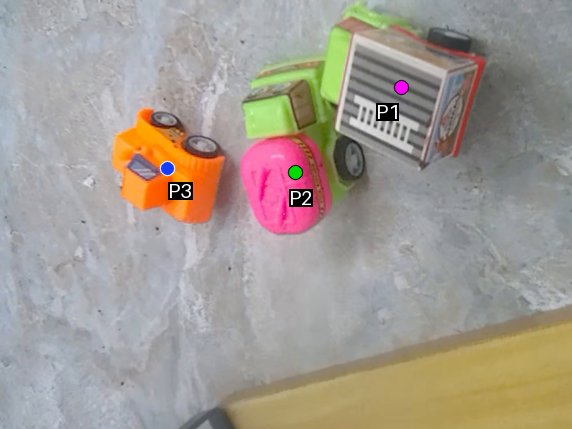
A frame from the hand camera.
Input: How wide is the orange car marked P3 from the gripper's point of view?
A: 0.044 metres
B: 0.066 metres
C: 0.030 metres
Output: A
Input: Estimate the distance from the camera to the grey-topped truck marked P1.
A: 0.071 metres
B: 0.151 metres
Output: B
